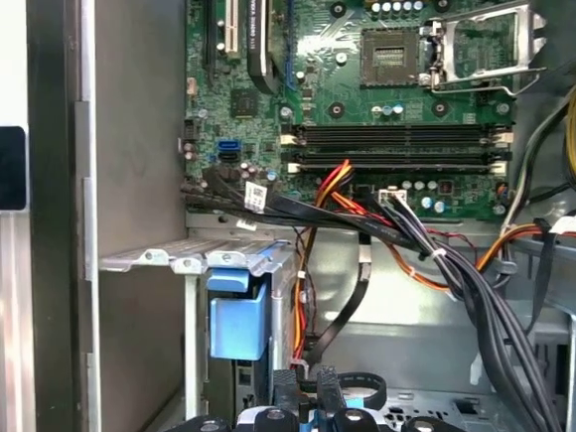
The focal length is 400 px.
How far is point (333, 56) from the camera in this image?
29.8 centimetres

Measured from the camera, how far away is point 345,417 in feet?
0.348

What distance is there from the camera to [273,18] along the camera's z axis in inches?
9.40

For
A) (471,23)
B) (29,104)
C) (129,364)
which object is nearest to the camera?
(29,104)

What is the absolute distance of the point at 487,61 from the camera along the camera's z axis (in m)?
0.282

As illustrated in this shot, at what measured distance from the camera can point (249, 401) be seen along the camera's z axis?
177mm

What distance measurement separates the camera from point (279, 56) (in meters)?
0.264

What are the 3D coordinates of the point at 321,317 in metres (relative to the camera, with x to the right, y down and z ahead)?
(0.027, 0.083, 0.323)

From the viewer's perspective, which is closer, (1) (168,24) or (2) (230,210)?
(2) (230,210)

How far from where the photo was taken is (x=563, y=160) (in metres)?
0.265

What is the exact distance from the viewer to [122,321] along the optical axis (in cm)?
23.1

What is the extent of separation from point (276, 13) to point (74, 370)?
226 mm

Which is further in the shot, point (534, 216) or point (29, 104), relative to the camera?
point (534, 216)

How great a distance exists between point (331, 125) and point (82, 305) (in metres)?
0.204

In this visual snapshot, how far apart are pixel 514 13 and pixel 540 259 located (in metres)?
0.165

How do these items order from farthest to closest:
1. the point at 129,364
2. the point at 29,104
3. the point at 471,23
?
the point at 471,23
the point at 129,364
the point at 29,104

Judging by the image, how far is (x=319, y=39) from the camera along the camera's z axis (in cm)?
29.9

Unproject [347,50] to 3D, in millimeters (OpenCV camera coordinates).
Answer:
(44, -124, 297)

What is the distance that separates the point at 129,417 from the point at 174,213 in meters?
0.144

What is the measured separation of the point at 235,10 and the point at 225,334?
240 millimetres

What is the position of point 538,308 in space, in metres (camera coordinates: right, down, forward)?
(0.137, 0.051, 0.215)

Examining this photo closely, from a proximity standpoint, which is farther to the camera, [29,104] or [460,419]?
[460,419]

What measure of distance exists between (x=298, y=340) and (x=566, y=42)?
0.238 metres
